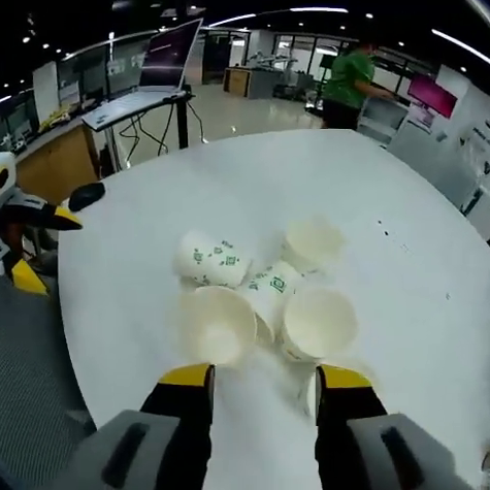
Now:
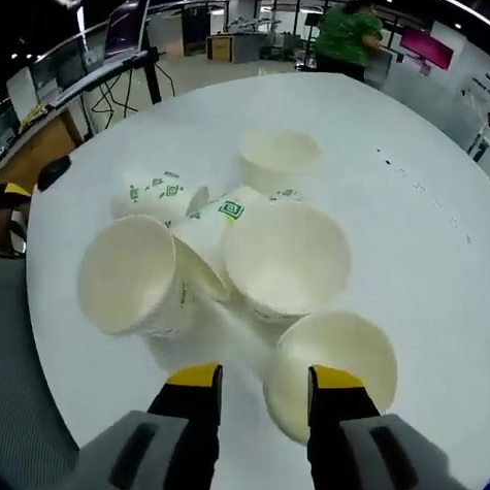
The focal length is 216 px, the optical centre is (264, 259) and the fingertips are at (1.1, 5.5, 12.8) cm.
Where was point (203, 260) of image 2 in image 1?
[266, 325]
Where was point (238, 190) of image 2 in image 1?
[279, 265]
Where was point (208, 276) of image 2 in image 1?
[263, 332]
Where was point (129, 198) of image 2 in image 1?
[192, 259]
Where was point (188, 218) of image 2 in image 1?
[248, 287]
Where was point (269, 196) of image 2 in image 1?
[301, 272]
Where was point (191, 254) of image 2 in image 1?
[260, 321]
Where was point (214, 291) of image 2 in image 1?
[260, 341]
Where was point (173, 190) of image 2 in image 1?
[232, 260]
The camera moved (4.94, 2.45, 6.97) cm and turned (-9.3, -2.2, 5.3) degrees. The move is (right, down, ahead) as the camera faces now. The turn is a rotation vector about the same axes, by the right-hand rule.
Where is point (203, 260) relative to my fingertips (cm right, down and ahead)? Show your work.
Match in image 1: (266, 325)
Lens distortion: small
With the camera's turn undone = (266, 325) rotated by (9.3, 2.2, -5.3) degrees = (278, 287)
Disparity in x = 278 - 203 = 75 px
Pixels from centre = 278 - 264 = 14 px
Depth = (focal length · move right - pixels from centre · move ahead) / disparity = (216 · 4.94 - 14 · 6.97) / 75 = (1067.04 - 97.58) / 75 = 969.46 / 75 = 12.9 cm
Right of the camera = (x - centre x) · depth / focal length = (203 - 264) · 12.9 / 216 = -3.6 cm
Down from the camera = (y - centre y) · depth / focal length = (260 - 259) · 12.9 / 216 = 0.1 cm
From the fingertips = (right, down, depth) - fingertips = (-3.6, 0.1, 12.9) - (1.1, 5.5, 12.8) = (-4.7, -5.4, 0.1) cm
Between the fingers? no
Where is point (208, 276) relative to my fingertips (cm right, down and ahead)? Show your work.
Match in image 1: (263, 332)
Lens distortion: small
With the camera's turn undone = (263, 332) rotated by (9.3, 2.2, -5.3) degrees = (276, 294)
Disparity in x = 276 - 208 = 68 px
Pixels from centre = 276 - 264 = 12 px
Depth = (focal length · move right - pixels from centre · move ahead) / disparity = (216 · 4.94 - 12 · 6.97) / 68 = (1067.04 - 83.64) / 68 = 983.4 / 68 = 14.5 cm
Right of the camera = (x - centre x) · depth / focal length = (208 - 264) · 14.5 / 216 = -3.8 cm
Down from the camera = (y - centre y) · depth / focal length = (276 - 259) · 14.5 / 216 = 1.1 cm
From the fingertips = (right, down, depth) - fingertips = (-3.8, 1.1, 14.5) - (1.1, 5.5, 12.8) = (-4.9, -4.4, 1.7) cm
Between the fingers? no
